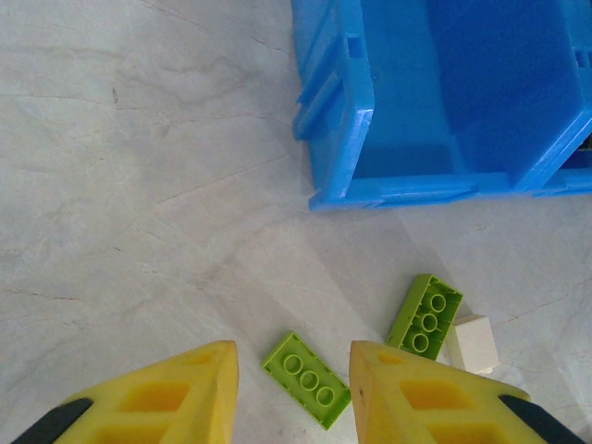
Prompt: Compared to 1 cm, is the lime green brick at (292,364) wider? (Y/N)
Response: Y

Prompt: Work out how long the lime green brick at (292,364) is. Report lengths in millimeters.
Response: Best guess, 65 mm.

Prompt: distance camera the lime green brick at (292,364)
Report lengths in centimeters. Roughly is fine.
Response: Roughly 25 cm from the viewpoint.

